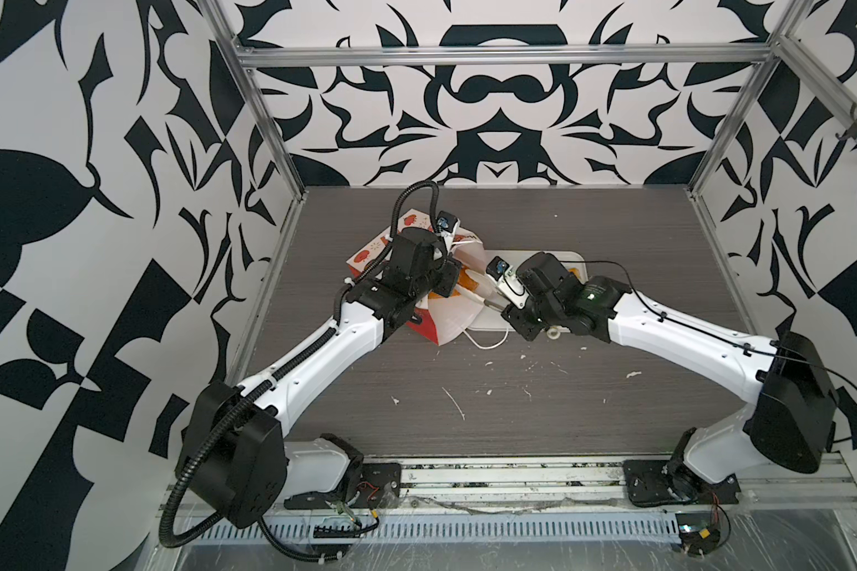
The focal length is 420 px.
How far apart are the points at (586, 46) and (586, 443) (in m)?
0.841
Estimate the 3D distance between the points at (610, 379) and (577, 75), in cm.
69.9
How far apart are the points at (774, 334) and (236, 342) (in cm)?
123.5
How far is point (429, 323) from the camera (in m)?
0.813
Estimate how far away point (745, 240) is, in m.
1.029
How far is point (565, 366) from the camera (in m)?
0.897
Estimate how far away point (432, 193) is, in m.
0.651
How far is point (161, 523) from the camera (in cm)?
35.6
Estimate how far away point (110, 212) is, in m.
0.643
